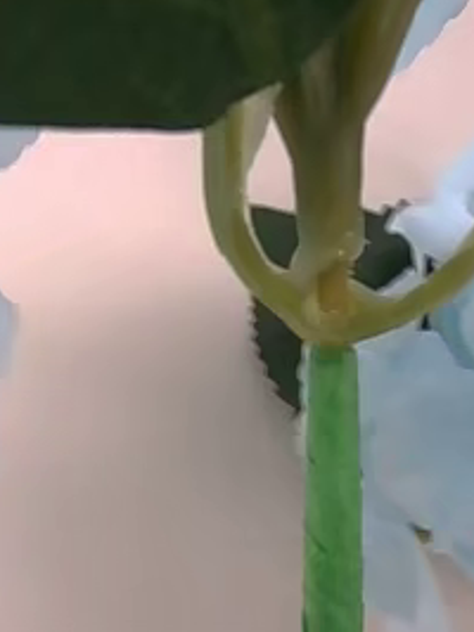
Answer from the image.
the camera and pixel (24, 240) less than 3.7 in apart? No
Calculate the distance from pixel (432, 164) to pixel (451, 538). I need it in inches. Approximately 5 in
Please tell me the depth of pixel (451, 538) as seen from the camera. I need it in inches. Approximately 6 in
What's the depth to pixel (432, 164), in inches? Approximately 10 in
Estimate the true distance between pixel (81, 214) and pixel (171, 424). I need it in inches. Approximately 2 in
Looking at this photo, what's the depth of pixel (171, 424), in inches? Approximately 9 in
